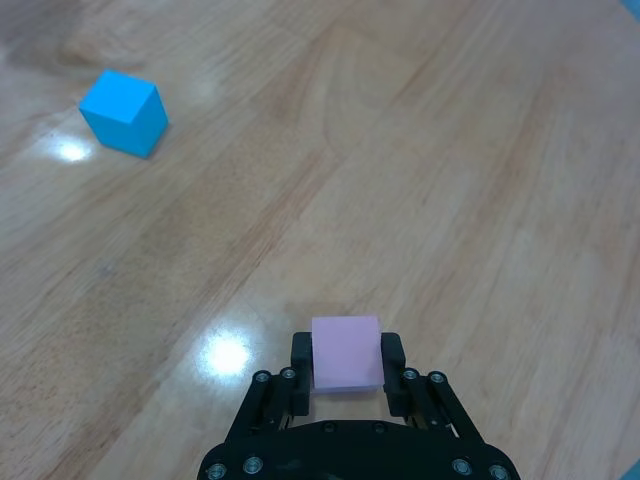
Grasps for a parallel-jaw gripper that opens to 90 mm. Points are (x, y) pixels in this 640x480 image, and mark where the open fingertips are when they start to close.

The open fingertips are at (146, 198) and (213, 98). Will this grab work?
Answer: No

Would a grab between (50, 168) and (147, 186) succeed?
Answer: No

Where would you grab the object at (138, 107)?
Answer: [[85, 88], [190, 152]]

